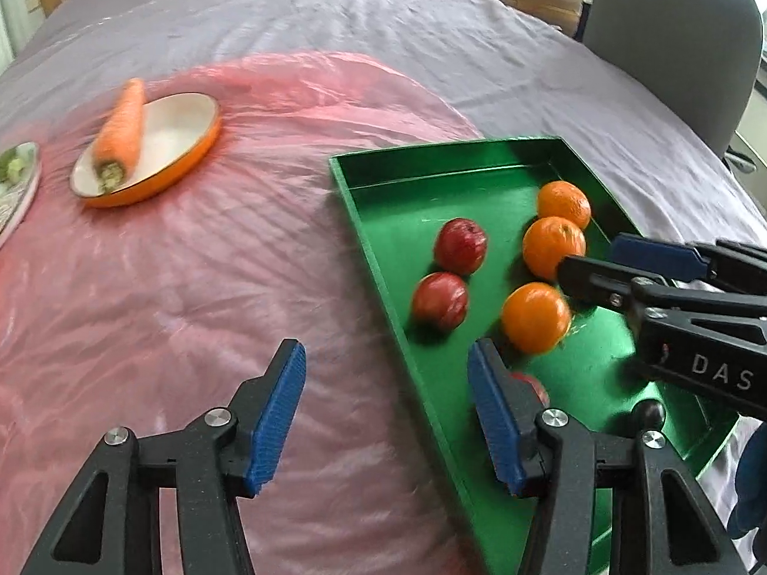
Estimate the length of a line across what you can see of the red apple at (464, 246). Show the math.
Actual size ≈ 3.1 cm
Edges: (437, 237), (485, 253)
Apparent size = sqrt((485 - 437)^2 + (253 - 237)^2) = 51 px
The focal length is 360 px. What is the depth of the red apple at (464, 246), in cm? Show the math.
Depth = focal length * actual size / apparent size = 360 * 3.1 / 51 = 21.9 cm
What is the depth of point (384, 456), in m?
0.162
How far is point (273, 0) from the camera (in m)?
0.588
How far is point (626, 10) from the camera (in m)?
0.463
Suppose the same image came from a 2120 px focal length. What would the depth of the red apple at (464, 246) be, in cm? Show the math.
Depth = focal length * actual size / apparent size = 2120 * 3.1 / 51 = 128.9 cm
